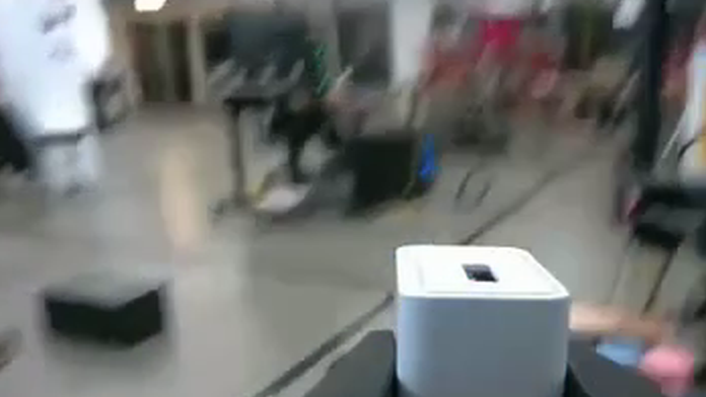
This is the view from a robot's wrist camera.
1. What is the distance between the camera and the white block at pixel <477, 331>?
I'd say 0.084 meters.
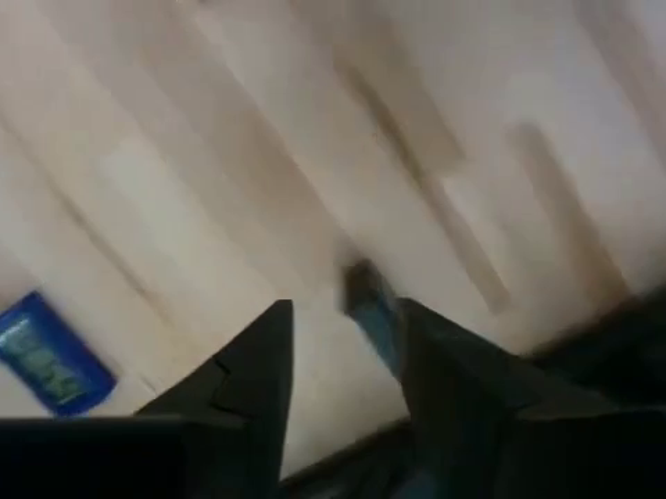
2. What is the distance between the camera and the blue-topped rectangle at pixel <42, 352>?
I'd say 0.211 meters.
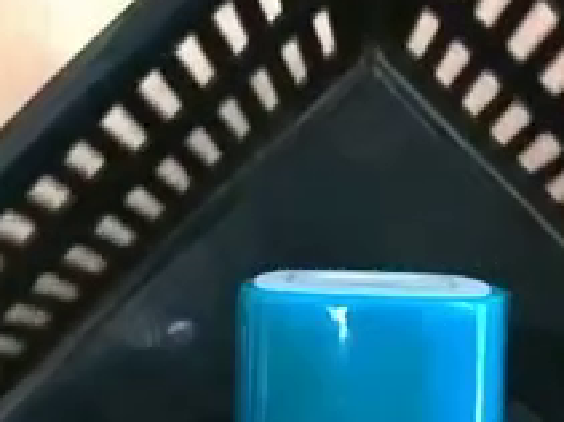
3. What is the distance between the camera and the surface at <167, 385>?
I'd say 0.156 meters.
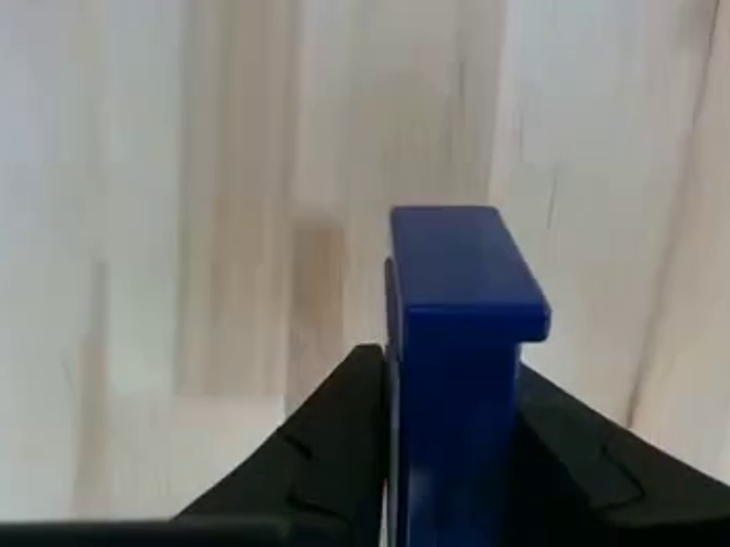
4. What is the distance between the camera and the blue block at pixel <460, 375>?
I'd say 0.073 meters.
